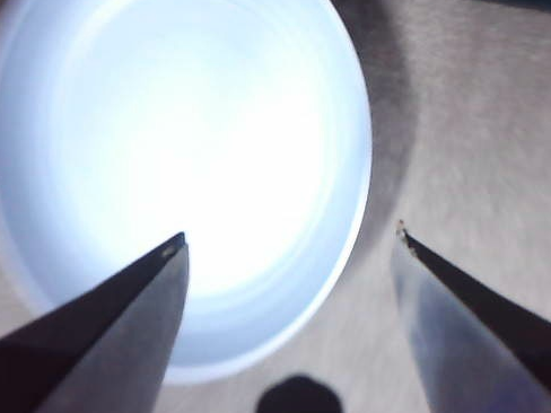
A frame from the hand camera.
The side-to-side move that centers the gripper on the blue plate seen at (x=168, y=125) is 6 cm to the left.
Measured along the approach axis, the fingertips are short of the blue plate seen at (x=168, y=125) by 12 cm.
